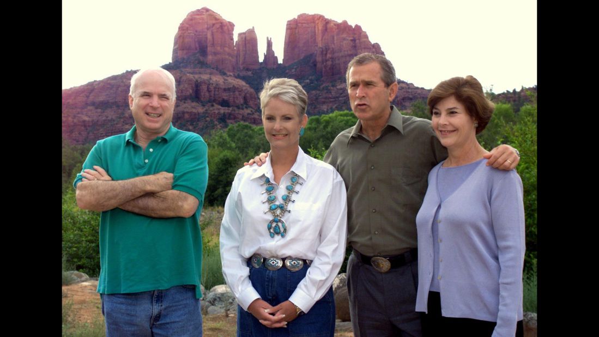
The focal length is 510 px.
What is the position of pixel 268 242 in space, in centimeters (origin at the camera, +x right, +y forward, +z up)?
(-19, 315, -46)

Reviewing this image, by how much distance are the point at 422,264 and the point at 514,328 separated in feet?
2.06

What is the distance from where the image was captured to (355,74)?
371 centimetres

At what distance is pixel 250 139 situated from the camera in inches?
1668

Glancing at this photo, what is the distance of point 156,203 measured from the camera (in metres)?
3.21

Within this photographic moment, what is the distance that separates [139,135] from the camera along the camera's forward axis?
347 centimetres

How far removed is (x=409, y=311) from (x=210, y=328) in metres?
4.93

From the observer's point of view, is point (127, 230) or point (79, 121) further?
point (79, 121)

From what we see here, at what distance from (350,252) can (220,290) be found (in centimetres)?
248

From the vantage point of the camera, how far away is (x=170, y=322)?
319 centimetres

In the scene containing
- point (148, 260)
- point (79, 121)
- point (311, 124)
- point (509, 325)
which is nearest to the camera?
point (509, 325)

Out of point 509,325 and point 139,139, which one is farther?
point 139,139

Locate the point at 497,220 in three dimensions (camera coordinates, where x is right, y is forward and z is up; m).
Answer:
(1.09, 2.82, -0.29)

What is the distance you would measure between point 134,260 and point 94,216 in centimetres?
913

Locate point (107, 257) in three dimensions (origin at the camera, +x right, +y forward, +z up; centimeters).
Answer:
(-122, 324, -56)

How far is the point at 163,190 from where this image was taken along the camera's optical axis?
3266 millimetres

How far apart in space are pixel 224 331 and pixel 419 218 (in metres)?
5.14

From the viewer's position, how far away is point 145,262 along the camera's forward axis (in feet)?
10.5

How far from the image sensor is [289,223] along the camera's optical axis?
313 cm

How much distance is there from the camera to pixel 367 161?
371 centimetres

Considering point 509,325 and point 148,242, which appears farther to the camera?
point 148,242

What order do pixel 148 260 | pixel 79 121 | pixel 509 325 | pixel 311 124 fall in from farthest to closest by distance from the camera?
pixel 79 121, pixel 311 124, pixel 148 260, pixel 509 325

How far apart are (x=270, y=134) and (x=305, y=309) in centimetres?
111
